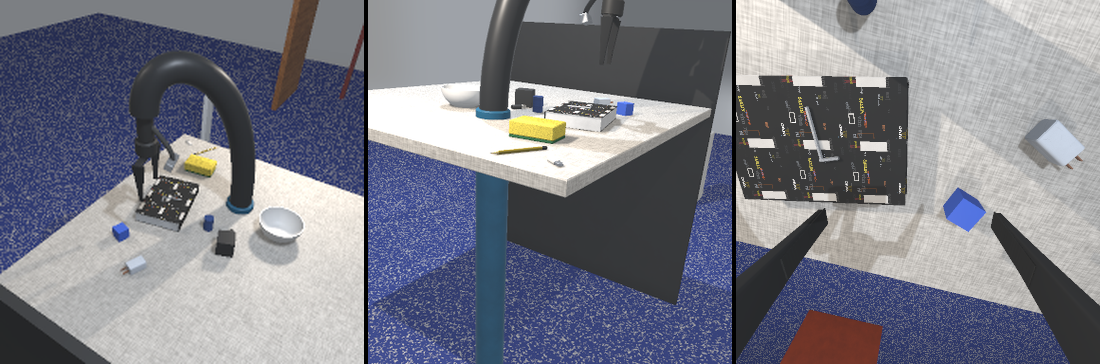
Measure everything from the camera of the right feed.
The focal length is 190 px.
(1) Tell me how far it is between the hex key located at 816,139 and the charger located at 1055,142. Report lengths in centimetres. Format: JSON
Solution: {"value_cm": 26.2}
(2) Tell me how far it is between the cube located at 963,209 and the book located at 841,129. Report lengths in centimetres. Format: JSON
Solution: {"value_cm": 17.0}
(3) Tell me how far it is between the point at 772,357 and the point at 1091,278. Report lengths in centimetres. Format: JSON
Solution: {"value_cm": 279.0}
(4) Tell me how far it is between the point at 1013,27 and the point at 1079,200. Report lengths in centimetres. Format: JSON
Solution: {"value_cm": 23.3}
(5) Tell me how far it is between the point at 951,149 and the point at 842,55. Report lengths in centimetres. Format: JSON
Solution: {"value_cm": 16.7}
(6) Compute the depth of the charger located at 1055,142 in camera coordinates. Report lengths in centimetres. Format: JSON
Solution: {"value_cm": 21.2}
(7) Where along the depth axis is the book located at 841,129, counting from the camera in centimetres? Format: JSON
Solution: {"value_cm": 20.0}
